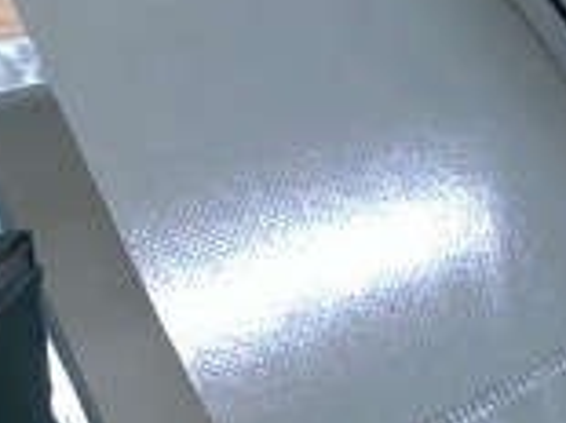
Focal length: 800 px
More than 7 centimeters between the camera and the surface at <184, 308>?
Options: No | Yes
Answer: Yes
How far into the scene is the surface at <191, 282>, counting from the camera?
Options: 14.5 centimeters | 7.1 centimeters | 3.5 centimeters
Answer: 14.5 centimeters
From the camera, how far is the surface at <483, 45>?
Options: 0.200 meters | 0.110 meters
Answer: 0.200 meters
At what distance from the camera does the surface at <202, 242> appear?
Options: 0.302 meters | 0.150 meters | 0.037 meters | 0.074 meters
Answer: 0.150 meters
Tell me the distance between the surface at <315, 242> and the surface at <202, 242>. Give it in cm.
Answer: 2.3 centimeters
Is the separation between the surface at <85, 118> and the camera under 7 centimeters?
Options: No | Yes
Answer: No
